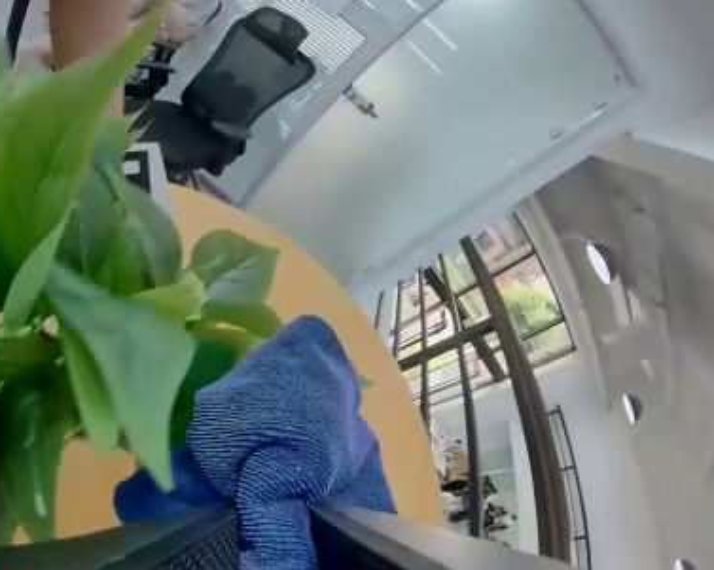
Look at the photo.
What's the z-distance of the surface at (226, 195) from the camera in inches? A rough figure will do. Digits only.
75
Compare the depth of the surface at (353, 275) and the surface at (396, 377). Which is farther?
surface at (353, 275)
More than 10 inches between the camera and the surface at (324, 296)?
yes
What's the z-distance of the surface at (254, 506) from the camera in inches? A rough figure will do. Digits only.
3
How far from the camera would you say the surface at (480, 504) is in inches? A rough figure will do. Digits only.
26
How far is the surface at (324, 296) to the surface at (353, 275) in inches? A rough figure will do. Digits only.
61
